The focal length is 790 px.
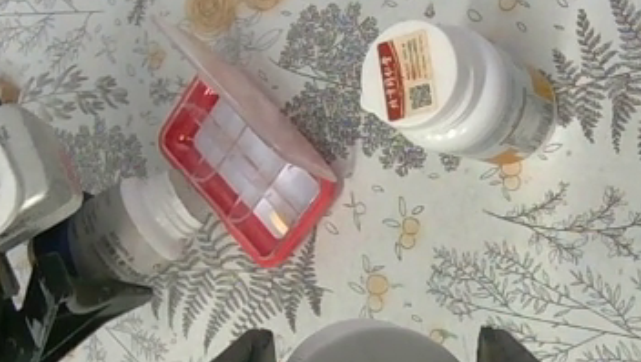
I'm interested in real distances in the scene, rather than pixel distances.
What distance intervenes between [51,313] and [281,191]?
14.6 centimetres

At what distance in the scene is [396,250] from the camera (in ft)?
1.346

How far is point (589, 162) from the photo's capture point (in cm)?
35.8

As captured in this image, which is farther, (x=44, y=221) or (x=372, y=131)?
(x=372, y=131)

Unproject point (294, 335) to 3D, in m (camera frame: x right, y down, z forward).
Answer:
(-0.014, 0.088, 0.442)

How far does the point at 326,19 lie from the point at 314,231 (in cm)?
11.7

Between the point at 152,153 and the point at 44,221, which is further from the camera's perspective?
the point at 152,153

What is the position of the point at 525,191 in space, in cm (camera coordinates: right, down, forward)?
(9.9, 0.5, 37.4)

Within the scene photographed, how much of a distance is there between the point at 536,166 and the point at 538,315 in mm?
72

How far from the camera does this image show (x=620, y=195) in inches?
13.77

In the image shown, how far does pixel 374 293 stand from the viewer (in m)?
0.416

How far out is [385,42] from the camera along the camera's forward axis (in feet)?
0.974

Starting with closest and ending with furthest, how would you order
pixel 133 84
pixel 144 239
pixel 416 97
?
pixel 416 97 → pixel 144 239 → pixel 133 84

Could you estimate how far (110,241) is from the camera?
1.329 ft

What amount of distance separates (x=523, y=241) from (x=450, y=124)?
0.349ft

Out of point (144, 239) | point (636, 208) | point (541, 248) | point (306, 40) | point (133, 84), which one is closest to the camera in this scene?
point (636, 208)

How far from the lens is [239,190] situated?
18.16 inches

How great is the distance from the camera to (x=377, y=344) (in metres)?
0.132

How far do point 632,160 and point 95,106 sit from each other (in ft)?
1.136

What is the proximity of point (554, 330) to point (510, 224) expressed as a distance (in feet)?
0.180

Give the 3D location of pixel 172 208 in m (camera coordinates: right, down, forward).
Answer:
(-0.075, 0.015, 0.410)

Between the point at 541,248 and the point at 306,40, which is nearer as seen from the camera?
the point at 541,248

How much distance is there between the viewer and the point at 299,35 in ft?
1.478
